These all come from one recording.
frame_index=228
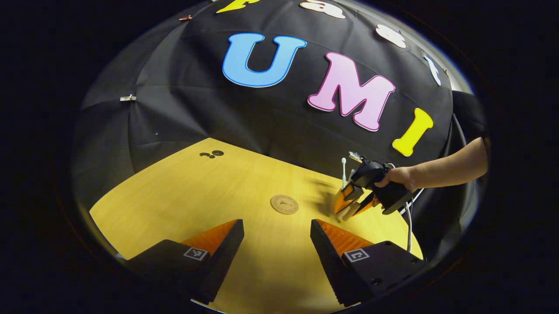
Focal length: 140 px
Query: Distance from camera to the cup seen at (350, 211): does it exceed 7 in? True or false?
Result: true
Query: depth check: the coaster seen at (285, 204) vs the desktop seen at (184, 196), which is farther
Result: coaster
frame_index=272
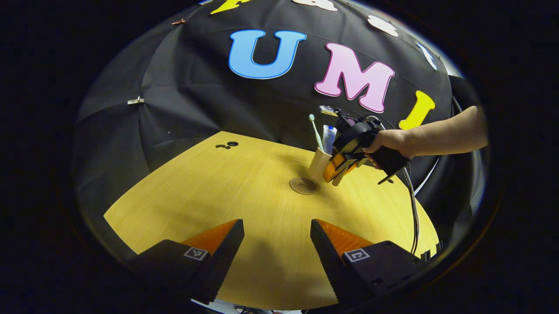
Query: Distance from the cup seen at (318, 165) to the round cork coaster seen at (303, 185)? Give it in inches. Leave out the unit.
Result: 4.2
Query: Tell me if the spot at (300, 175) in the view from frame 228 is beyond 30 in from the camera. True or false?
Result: false
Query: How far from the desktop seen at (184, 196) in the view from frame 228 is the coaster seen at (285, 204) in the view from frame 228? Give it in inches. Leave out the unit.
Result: 11.5
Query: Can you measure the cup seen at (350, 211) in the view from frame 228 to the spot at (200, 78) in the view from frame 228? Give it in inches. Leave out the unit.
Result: 31.4
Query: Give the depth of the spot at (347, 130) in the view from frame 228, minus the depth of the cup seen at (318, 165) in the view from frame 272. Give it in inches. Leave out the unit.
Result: 7.1
